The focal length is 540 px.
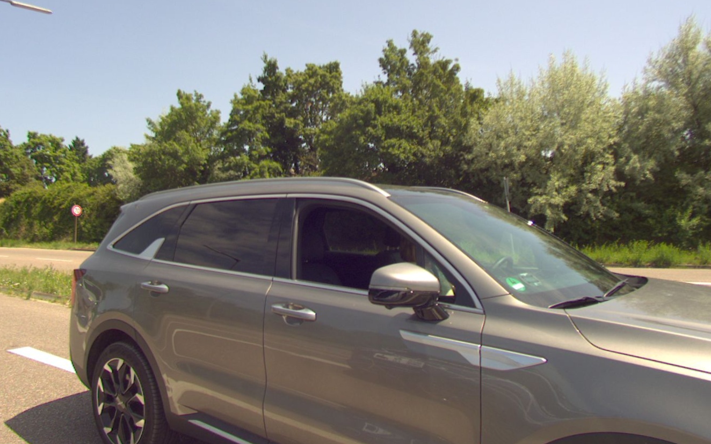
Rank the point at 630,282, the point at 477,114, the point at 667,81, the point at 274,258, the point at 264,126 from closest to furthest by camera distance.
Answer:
the point at 630,282, the point at 274,258, the point at 667,81, the point at 477,114, the point at 264,126

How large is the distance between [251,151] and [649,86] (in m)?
18.7

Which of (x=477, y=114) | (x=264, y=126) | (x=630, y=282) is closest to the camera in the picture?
(x=630, y=282)

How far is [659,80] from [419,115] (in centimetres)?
985

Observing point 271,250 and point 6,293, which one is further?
point 6,293

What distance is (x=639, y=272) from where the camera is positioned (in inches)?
123

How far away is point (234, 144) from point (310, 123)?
4.84 meters

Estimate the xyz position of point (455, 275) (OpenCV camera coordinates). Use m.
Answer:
(0.61, 0.32, 3.41)

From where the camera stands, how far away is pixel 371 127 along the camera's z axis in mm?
22930

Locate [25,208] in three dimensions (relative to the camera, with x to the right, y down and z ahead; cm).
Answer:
(-2665, -104, 4076)

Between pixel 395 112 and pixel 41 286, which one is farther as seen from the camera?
pixel 395 112

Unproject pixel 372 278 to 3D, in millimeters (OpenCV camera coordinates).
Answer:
(121, 417, 4122)

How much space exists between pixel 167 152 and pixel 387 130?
40.8 ft

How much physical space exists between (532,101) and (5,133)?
57.1m

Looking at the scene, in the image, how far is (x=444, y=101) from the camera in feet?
81.8

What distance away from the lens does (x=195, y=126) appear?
94.2ft

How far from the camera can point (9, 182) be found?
6466 cm

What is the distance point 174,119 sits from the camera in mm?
28210

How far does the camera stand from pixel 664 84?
2354 centimetres

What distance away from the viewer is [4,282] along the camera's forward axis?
11.4 m

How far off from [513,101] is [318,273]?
67.1 ft

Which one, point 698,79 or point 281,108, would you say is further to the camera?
point 281,108

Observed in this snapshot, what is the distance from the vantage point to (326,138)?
24.0 meters
